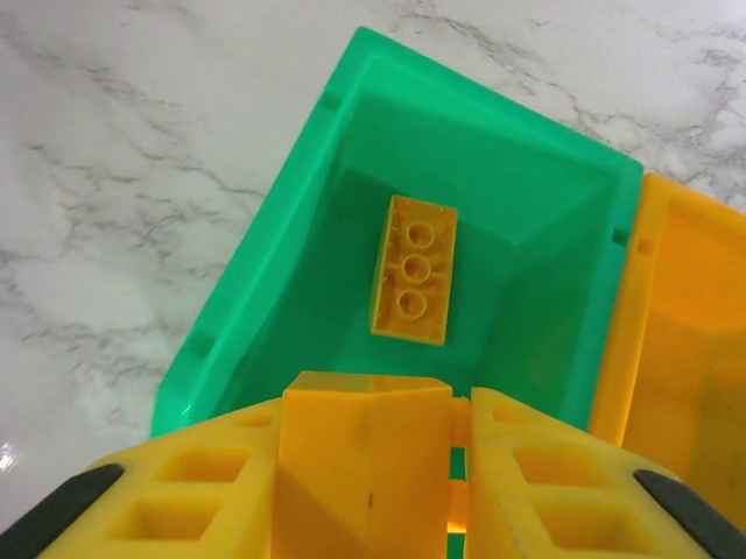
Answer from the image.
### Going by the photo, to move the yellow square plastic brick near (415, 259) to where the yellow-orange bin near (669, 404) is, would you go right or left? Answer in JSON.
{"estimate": "right"}

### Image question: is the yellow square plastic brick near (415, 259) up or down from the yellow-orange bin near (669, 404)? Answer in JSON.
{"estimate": "up"}

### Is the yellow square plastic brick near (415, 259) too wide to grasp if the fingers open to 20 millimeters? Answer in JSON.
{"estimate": true}

